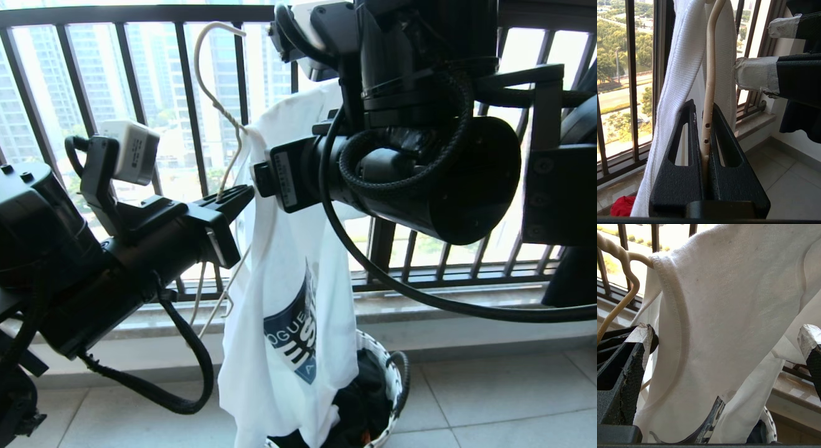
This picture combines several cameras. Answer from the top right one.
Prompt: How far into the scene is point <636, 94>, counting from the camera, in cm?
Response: The camera is 64.6 cm from point <636, 94>.

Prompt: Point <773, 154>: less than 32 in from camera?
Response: no

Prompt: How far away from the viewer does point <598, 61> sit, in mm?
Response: The depth is 528 mm.

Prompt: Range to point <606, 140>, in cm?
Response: 65.8 cm from the camera.

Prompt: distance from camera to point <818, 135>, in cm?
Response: Roughly 74.6 cm.

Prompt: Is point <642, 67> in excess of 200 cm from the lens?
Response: no

